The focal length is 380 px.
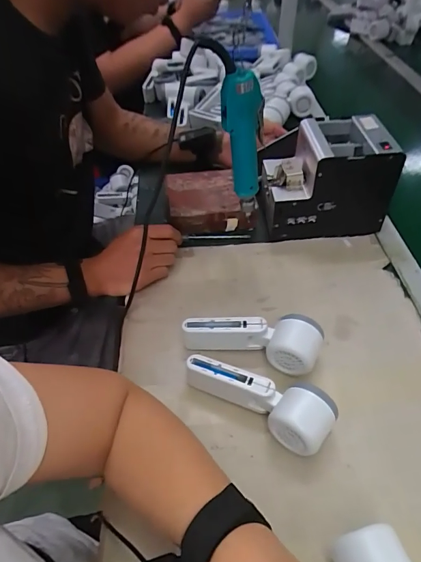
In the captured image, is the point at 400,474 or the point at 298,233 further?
the point at 298,233

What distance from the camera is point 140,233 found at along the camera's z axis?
1.774 feet

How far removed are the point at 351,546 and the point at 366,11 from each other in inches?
58.44

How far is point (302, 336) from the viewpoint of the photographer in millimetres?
438

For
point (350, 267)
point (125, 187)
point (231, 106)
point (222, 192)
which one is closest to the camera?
point (231, 106)

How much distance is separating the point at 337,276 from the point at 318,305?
6.9 cm

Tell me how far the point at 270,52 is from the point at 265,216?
1.830ft

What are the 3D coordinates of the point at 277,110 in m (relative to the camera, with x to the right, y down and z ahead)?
(0.144, -0.362, 0.833)

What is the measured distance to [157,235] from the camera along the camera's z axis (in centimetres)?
55.3

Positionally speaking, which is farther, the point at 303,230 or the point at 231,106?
the point at 303,230

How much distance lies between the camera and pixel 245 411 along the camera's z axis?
424 mm

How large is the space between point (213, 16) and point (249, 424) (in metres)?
1.194

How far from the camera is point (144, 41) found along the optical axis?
103.1 centimetres

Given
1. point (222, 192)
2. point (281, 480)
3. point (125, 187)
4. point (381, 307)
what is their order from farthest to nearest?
point (125, 187), point (222, 192), point (381, 307), point (281, 480)

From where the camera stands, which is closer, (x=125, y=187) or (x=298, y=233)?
(x=298, y=233)

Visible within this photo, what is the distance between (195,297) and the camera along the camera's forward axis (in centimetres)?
54.4

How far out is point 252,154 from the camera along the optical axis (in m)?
0.497

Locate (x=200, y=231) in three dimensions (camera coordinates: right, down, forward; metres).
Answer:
(-0.015, -0.081, 0.635)

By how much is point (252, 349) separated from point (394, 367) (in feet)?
0.580

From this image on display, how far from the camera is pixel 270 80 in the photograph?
0.942 meters

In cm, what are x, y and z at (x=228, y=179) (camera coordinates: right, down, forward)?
(3.3, -17.5, 67.5)

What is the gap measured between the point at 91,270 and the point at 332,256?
36.4cm

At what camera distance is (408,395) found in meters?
0.439
